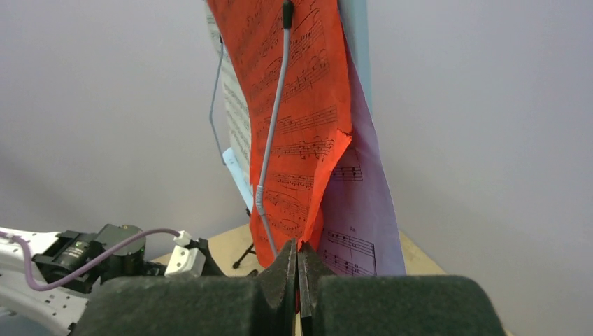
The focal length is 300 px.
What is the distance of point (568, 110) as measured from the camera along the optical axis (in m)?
0.41

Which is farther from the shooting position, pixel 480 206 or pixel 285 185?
pixel 480 206

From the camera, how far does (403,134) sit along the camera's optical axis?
2.511 feet

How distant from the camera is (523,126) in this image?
18.82 inches

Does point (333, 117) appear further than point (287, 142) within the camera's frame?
No

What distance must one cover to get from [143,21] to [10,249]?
0.51 meters

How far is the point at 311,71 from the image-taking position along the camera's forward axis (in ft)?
0.48

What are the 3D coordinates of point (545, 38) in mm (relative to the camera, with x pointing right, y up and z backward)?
(330, 181, -407)

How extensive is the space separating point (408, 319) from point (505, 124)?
1.926 feet

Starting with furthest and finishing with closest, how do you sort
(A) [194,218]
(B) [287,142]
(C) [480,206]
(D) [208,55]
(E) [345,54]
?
(A) [194,218] → (D) [208,55] → (C) [480,206] → (B) [287,142] → (E) [345,54]

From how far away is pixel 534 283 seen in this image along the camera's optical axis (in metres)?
0.54

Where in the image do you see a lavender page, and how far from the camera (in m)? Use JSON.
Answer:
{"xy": [363, 217], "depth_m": 0.142}

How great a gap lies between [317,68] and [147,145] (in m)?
0.77

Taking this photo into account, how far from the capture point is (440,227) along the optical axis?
2.415ft

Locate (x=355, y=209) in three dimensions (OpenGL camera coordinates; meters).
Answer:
(0.026, -0.018, -0.145)

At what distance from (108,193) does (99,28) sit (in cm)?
40.5

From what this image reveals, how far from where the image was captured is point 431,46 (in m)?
0.60

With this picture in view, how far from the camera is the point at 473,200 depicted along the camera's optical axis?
2.026 feet
